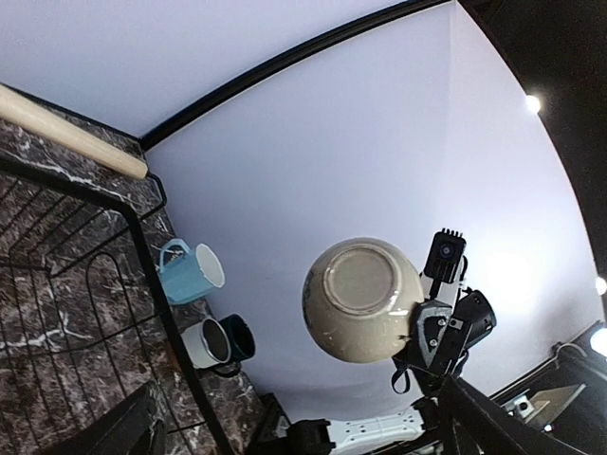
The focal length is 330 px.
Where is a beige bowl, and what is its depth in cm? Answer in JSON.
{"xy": [363, 291], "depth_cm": 23.7}
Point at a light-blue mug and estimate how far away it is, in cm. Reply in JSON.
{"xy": [194, 272], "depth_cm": 49.9}
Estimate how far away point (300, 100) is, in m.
0.745
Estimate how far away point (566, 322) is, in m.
0.627
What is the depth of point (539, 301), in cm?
64.5
